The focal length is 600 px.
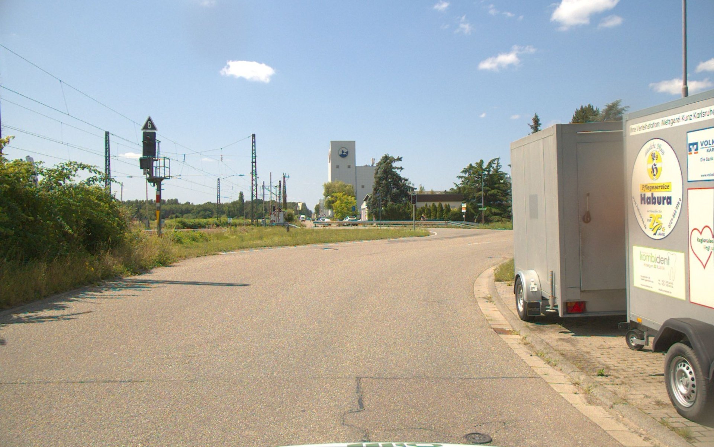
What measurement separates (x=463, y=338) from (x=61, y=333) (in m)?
5.11

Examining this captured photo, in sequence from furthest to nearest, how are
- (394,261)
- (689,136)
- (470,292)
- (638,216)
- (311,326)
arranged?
(394,261) → (470,292) → (311,326) → (638,216) → (689,136)

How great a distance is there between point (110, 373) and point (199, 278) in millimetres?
8187

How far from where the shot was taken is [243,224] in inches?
2755

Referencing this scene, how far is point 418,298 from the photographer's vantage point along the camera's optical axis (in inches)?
434

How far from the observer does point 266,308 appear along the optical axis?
384 inches

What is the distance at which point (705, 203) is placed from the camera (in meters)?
4.64

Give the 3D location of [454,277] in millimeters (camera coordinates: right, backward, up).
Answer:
(2229, -14528, -1331)

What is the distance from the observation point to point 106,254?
1423 cm

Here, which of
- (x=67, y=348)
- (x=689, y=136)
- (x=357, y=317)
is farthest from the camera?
(x=357, y=317)

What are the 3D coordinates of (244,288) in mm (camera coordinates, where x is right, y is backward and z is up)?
(-2377, -12086, -1317)

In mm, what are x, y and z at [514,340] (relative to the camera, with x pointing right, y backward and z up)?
(1923, -7624, -1459)

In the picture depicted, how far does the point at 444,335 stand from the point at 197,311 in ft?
13.0

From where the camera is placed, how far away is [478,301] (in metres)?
10.6

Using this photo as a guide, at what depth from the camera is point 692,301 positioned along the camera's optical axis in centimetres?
489

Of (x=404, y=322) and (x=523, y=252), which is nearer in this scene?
(x=404, y=322)

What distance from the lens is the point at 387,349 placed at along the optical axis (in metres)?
6.84

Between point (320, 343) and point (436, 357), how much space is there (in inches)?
57.6

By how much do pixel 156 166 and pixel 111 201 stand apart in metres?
17.1

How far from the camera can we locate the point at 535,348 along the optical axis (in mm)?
7040

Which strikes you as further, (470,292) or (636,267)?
(470,292)

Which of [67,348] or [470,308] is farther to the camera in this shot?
[470,308]

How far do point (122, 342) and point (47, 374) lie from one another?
156cm
